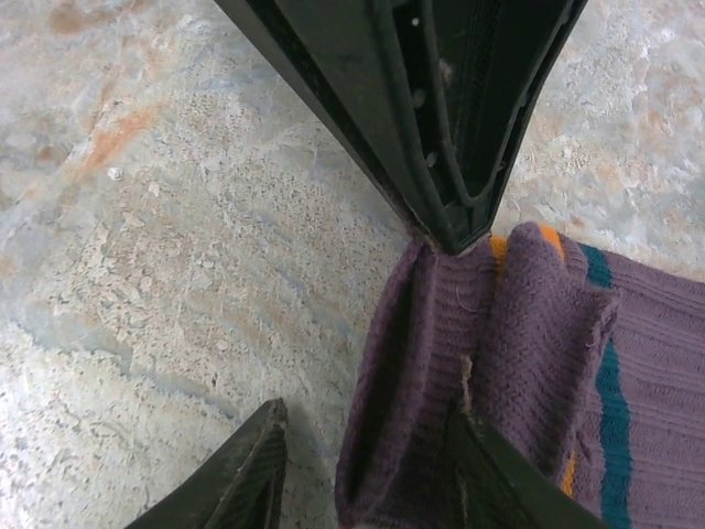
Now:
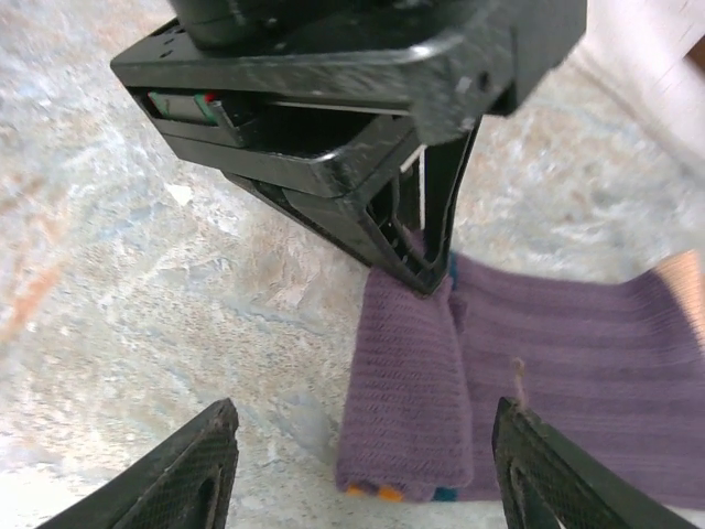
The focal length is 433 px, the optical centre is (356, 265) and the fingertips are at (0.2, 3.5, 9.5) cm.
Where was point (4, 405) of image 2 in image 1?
[64, 262]
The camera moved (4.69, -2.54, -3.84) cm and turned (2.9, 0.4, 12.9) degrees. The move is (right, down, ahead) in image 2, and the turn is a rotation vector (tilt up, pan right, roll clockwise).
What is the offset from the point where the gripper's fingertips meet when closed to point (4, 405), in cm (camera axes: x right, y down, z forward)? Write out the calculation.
In image 1: (64, 262)
Lens distortion: small
Corrected for the turn = (64, 262) rotated by (-2.9, -0.4, -12.9) degrees = (67, 350)
Disparity in x = 67 - 4 = 63 px
Pixels from centre = 67 - 356 = -289 px
Depth = (focal length * move right - pixels from centre * move ahead) / disparity = (433 * 4.69 - (-289) * (-3.84)) / 63 = (2030.77 - 1109.76) / 63 = 921.01 / 63 = 14.6 cm
Right of the camera ≈ -12.0 cm
Down from the camera ≈ 4.8 cm
Offset = (right, down, depth) - fingertips = (-12.0, 4.8, 14.6) - (0.2, 3.5, 9.5) = (-12.2, 1.3, 5.1) cm
If I closed now, would that point be between the fingertips? no
